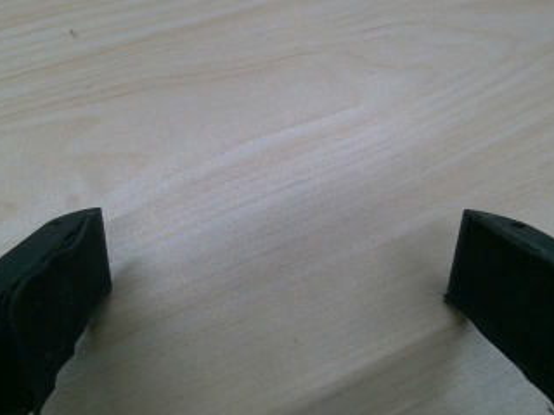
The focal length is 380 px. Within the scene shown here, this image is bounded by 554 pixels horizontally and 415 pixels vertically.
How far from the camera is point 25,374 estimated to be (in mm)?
58

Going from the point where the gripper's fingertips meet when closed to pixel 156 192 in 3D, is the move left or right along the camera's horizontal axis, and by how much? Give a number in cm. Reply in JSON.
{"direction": "left", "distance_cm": 3.8}

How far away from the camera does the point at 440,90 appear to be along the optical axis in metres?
0.138

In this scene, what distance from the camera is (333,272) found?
10.9 cm

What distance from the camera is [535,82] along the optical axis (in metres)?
0.142

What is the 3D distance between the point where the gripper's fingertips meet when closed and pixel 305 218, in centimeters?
1.0

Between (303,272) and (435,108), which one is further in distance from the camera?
(435,108)

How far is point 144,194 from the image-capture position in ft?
0.375

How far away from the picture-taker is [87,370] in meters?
0.093

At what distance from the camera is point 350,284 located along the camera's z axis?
0.108 m

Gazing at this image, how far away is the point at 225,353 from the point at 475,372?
6.5 cm

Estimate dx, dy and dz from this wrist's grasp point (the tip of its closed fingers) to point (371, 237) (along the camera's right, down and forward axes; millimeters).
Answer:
(28, 2, 1)

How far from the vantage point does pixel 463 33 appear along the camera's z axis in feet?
0.498

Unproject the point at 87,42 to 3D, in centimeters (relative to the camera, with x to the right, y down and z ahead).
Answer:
(-7.4, -6.4, 14.0)

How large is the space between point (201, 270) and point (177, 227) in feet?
0.051

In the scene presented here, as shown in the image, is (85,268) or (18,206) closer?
(85,268)

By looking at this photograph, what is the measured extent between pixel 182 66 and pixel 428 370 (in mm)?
126

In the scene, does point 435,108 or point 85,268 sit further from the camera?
point 435,108

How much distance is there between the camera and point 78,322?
0.074m

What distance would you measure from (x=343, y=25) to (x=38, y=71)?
118 millimetres

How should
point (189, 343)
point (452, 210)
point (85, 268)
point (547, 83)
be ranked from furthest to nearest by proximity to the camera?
point (547, 83) > point (452, 210) > point (189, 343) > point (85, 268)

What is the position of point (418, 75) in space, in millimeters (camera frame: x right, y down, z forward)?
(51, -48, 141)

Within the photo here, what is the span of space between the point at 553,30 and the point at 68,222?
18.6cm

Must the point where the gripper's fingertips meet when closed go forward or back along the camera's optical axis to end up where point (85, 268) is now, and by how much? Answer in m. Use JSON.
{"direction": "back", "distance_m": 0.037}

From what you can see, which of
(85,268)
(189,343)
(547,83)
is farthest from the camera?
(547,83)

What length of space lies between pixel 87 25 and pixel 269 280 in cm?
12.5

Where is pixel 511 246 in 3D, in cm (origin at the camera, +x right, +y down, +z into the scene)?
(4.6, 0.8, 7.7)
